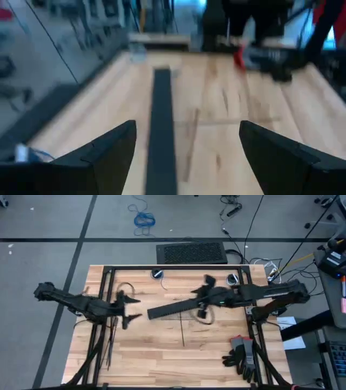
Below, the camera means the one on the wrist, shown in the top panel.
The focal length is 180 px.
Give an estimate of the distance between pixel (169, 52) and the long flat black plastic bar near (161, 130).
Approximately 49.6 cm.
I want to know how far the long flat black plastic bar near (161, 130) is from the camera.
Approximately 35.4 cm.
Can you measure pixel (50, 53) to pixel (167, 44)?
Approximately 286.8 cm.
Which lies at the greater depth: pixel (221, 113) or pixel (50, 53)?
Pixel (50, 53).
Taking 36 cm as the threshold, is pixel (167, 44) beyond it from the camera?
Yes.
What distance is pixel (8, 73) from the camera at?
Approximately 233.3 cm.
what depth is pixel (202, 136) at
Approximately 40.2 cm.
